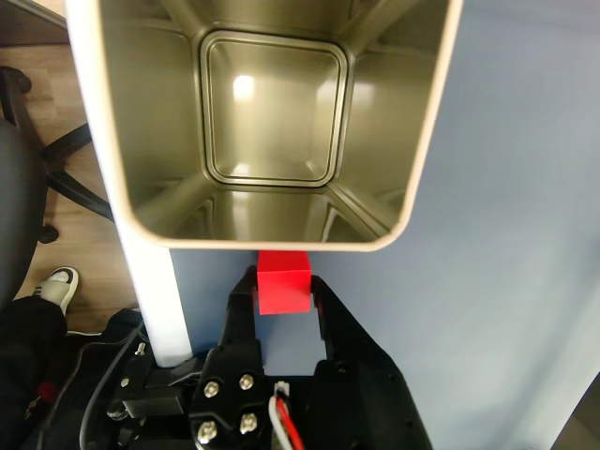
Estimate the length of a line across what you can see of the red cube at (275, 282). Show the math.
Real size ~ 3.1 cm
Edge pixels: (257, 282), (310, 282)
Apparent size = 310 - 257 = 53 px
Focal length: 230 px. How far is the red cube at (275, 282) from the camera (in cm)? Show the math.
Distance = focal length * real size / apparent size = 230 * 3.1 / 53 = 13.5 cm
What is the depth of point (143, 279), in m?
0.16
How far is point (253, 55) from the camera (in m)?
0.13
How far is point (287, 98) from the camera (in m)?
0.14
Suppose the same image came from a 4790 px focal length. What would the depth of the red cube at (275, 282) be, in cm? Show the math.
Distance = focal length * real size / apparent size = 4790 * 3.1 / 53 = 280.2 cm
